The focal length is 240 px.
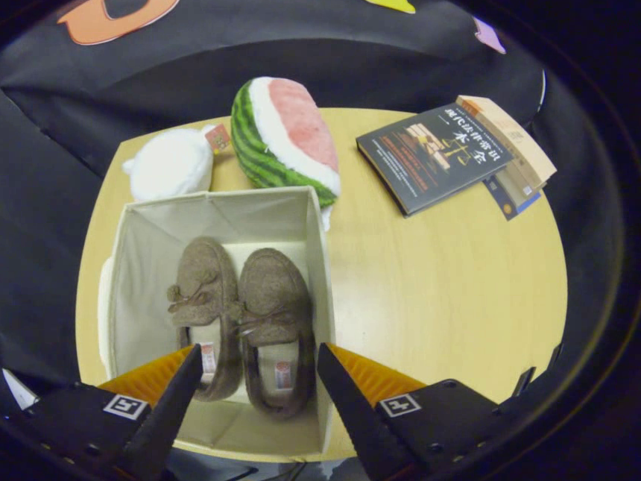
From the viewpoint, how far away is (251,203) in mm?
215

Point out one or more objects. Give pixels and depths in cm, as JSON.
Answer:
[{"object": "white plush", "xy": [171, 168], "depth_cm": 27.4}, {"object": "pale wood table", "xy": [438, 292], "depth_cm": 33.0}, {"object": "plush watermelon slice", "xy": [283, 137], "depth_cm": 27.3}, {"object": "dark book", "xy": [430, 157], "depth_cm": 35.4}, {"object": "box", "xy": [133, 270], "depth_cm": 18.1}]

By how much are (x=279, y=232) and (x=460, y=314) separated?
31.4 cm

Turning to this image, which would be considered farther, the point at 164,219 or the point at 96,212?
the point at 96,212

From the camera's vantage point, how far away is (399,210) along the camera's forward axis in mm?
384

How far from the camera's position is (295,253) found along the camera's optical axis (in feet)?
1.081

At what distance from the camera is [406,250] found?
1.170 feet

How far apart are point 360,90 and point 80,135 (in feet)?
2.705

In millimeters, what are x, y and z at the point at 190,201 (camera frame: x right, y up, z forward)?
(-118, 42, 196)

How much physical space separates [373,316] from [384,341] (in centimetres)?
4.6

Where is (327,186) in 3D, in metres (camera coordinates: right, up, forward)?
(0.011, 0.078, 0.300)

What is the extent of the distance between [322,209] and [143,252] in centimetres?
25.2

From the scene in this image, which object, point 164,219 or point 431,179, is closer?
point 164,219

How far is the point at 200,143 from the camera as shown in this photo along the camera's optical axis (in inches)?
12.09

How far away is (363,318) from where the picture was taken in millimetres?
311

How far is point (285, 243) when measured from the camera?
0.333 meters

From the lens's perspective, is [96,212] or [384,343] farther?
[96,212]

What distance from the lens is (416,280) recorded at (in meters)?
0.337
